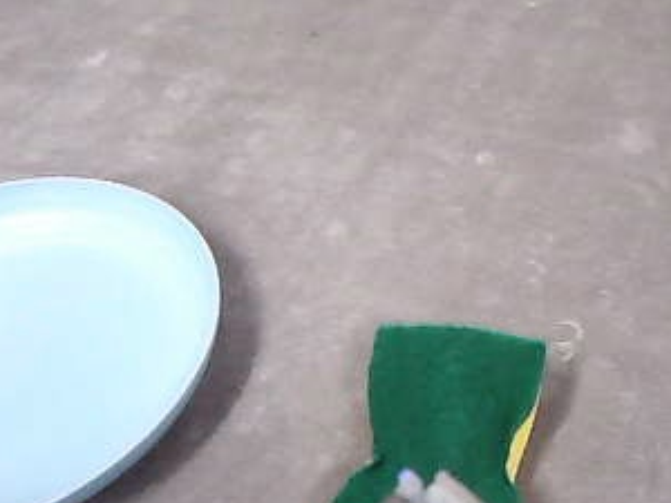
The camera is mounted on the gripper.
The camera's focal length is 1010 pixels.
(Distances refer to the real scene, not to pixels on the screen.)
Prompt: Length of the straight line joining the spot at pixel (318, 349) and the spot at pixel (379, 416)?
Response: 2.8 inches

Prompt: Length of the straight line joining the spot at pixel (336, 374) and the spot at pixel (459, 392)?
Response: 3.0 inches

Prompt: Length of the straight line joining the spot at pixel (112, 14) and the spot at pixel (74, 235)?
Response: 8.4 inches

Prompt: Guess how far the spot at pixel (74, 235) is from the lens.
Response: 19.5 inches

Prompt: In this picture, how far from the camera is the spot at pixel (379, 416)?
Response: 14.6 inches

Prompt: Distance of the spot at pixel (318, 349) from the lens?
Response: 17.1 inches

